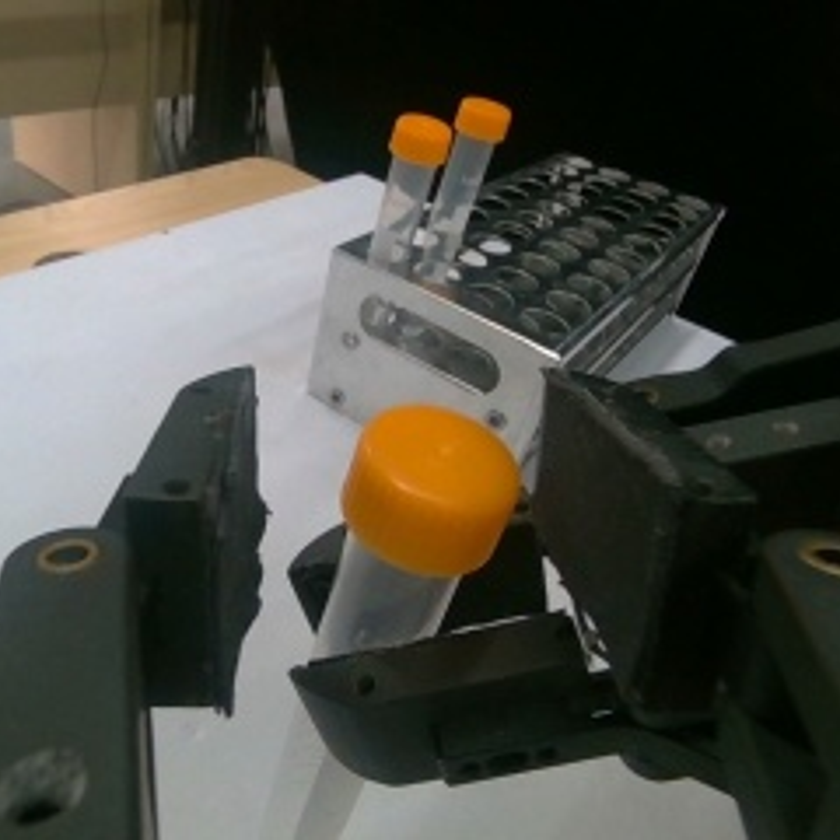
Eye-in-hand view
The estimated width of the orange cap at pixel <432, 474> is 2.0 centimeters.
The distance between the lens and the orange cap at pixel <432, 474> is 9.0 centimeters.
